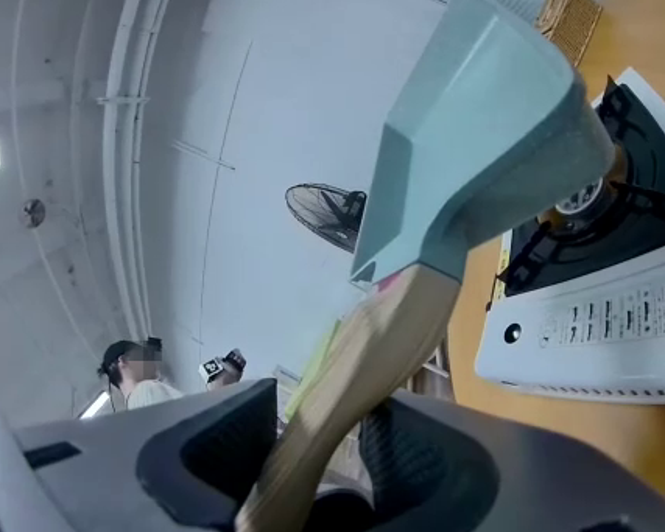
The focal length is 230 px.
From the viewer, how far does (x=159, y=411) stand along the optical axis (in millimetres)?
56

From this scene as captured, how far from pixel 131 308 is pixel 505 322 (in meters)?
3.009

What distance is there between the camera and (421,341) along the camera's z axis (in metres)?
0.076

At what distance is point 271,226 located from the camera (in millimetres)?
1683

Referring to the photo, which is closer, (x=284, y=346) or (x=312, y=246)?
(x=312, y=246)

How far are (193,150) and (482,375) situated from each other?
203.0 cm

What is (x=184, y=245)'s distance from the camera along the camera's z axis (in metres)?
1.987

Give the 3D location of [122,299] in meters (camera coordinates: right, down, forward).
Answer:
(-2.114, 0.350, 1.868)

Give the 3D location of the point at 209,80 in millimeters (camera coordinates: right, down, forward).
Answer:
(-825, -1269, 1223)

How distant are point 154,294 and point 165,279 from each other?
1.499ft

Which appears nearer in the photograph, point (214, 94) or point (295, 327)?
point (214, 94)

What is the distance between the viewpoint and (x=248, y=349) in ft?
8.386

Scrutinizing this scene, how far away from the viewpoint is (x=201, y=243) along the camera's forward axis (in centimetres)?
192.9

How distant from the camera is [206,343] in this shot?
2.764 metres

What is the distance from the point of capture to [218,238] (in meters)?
1.860

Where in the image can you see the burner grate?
(642,196)

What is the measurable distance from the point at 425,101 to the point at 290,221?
4.965 ft

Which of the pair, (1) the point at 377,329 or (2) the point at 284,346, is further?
(2) the point at 284,346
